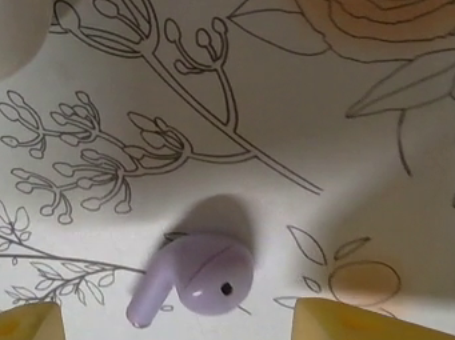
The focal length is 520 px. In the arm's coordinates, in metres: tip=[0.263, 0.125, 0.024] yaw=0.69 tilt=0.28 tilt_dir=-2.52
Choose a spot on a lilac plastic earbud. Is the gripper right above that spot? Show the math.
Lilac plastic earbud: pixel (208, 266)
Where the gripper would land: (189, 293)
Error right in the picture ≈ 0.004 m
Error up in the picture ≈ 0.006 m
Picture right, in the arm's axes = (cos(yaw), sin(yaw)) = (cos(0.69), sin(0.69)) = (0.771, 0.637)
Picture up, in the arm's axes = (-sin(yaw), cos(yaw)) = (-0.637, 0.771)
Move = error right × picture right + error up × picture up = 0.004 × (0.771, 0.637) + 0.006 × (-0.637, 0.771) = (-0.001, 0.007) m
Goal = tip + move = (0.263, 0.125) + (-0.001, 0.007) = (0.262, 0.132) m
Length of the move = √((-0.001)² + 0.007²) = 0.007 m
Lined up (within 0.02 m)? 0.007 < 0.02, so yes
